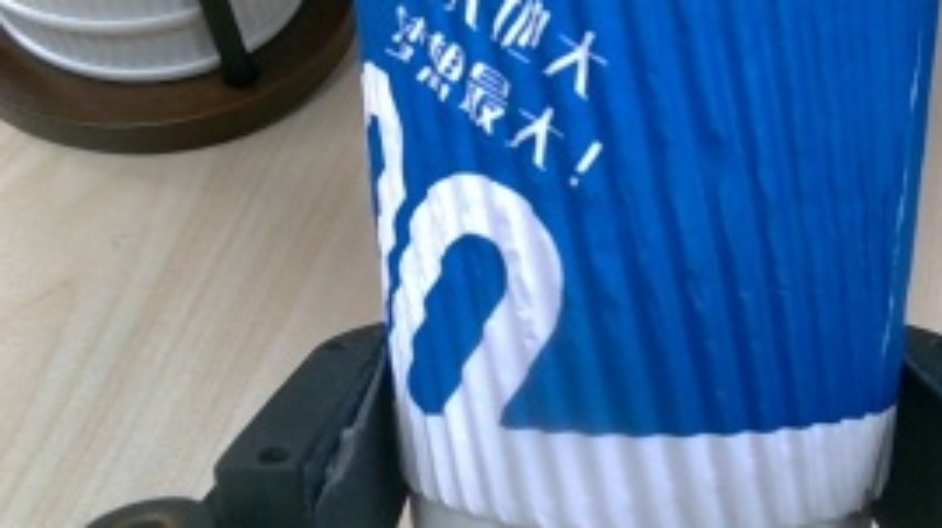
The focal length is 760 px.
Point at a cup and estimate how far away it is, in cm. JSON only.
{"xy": [642, 222], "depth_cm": 5.8}
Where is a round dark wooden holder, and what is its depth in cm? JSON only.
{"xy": [152, 99], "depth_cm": 18.2}
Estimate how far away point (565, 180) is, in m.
0.058
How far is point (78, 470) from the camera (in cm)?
15.0
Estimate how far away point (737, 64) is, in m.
0.056
